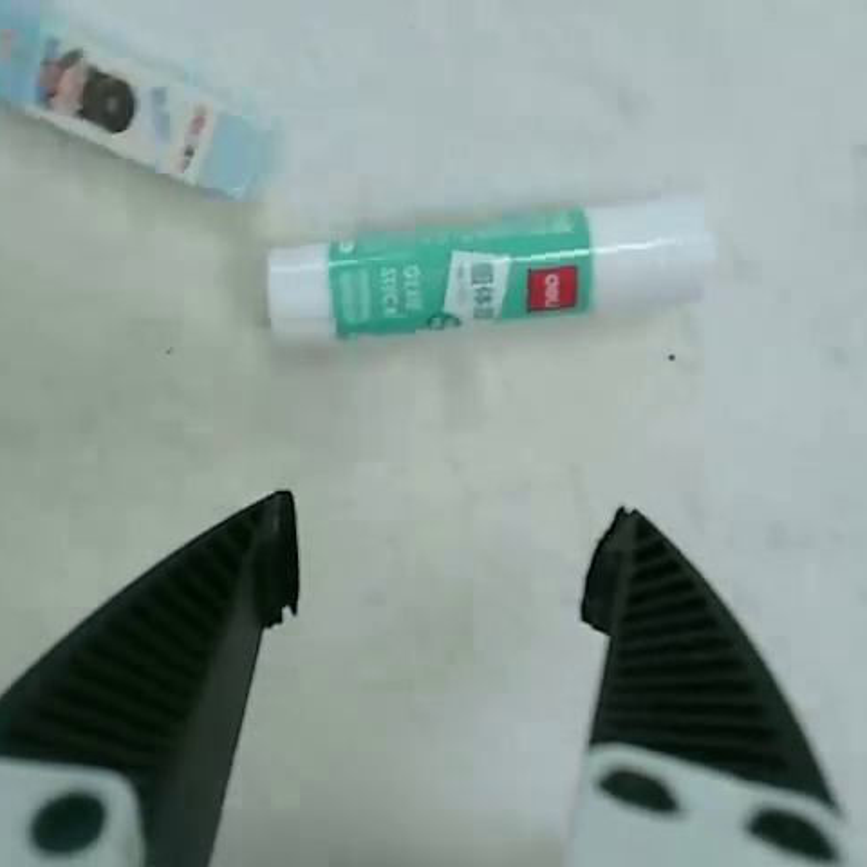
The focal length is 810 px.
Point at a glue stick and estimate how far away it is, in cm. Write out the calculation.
Pixel: (578, 261)
Edge pixels: (268, 296), (712, 245)
Apparent span = sqrt((712 - 268)^2 + (296 - 245)^2) = 447 px
Physical span: about 8.8 cm
Distance = focal length * physical span / apparent span = 810 * 8.8 / 447 = 15.9 cm
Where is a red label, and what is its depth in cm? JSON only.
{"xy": [551, 284], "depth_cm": 16.3}
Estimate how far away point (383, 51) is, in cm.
16.1
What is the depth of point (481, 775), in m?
0.216
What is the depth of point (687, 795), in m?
0.074
